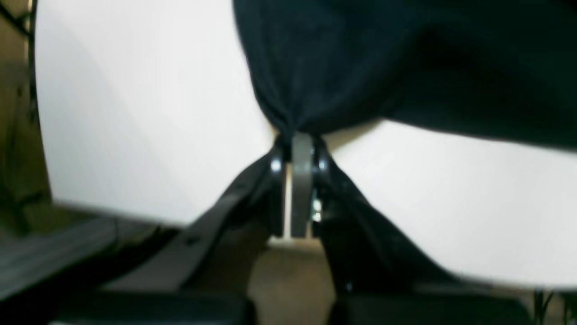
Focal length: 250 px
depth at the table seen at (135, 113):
0.174 m
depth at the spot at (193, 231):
0.065 m
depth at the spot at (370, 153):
0.132 m
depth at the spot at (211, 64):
0.150 m
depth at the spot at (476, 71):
0.115 m
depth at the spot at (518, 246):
0.118 m
